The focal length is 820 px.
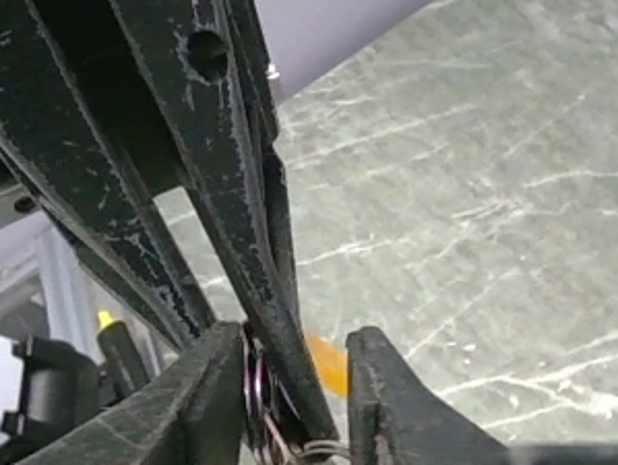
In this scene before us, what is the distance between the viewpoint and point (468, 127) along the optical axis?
2.069 ft

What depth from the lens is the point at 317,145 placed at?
0.696 m

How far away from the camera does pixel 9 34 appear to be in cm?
13.5

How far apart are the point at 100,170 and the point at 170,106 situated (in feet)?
0.056

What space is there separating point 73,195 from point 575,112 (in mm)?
510

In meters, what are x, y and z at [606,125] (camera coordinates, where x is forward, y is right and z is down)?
(0.574, 0.212, -0.076)

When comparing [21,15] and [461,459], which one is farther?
[21,15]

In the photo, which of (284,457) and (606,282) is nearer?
(284,457)

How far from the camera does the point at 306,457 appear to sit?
0.160 m

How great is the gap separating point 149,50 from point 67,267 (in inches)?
25.46

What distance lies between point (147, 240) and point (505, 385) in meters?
0.399

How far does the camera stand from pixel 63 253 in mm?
770

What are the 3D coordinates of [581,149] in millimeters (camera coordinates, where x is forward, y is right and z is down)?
(571, 193, -58)

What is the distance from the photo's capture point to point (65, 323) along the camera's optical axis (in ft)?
2.341

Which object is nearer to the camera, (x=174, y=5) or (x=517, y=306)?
(x=174, y=5)

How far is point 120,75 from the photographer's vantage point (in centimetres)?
16.4

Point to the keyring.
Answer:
[265,379]

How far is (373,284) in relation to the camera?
59.4 centimetres
